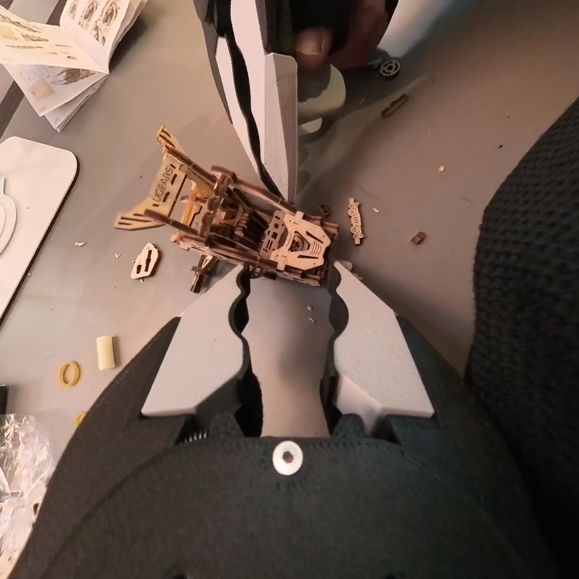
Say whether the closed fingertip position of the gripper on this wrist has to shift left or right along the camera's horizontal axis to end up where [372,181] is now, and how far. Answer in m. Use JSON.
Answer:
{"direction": "right", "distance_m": 0.056}

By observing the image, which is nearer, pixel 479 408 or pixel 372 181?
pixel 479 408

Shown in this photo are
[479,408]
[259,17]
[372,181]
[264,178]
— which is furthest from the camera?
[372,181]

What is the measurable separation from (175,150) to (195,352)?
10.5 centimetres

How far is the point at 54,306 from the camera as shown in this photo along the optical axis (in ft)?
0.743

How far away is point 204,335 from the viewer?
84 mm

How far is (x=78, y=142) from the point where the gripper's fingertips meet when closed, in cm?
29.8

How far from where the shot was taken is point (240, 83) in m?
0.138

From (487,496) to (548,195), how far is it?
67 millimetres

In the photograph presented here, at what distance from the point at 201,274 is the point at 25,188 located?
269mm

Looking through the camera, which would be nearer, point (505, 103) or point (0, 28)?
point (505, 103)

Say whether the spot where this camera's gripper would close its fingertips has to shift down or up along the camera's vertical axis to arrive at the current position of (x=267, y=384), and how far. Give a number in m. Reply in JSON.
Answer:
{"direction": "down", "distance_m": 0.077}

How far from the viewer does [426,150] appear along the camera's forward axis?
0.515 feet

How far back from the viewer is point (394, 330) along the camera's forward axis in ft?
0.280

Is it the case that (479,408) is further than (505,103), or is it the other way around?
(505,103)

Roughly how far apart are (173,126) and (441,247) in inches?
9.95

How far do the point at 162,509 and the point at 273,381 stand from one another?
116mm

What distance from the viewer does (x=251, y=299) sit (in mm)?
172

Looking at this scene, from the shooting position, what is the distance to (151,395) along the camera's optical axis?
6.5 cm

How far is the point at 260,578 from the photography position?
3.6 cm

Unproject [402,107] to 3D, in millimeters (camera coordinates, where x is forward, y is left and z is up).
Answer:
(168, -78, 126)

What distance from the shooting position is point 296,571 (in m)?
0.037

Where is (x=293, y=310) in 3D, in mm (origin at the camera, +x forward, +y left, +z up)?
(162, -3, -14)

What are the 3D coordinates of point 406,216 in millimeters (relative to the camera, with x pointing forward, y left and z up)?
(153, -74, 46)

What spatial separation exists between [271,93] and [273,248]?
2.86 inches

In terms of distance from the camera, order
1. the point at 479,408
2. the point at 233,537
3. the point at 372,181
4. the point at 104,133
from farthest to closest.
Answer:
1. the point at 104,133
2. the point at 372,181
3. the point at 479,408
4. the point at 233,537

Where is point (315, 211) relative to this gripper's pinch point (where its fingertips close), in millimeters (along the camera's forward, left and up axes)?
(19, -18, 39)
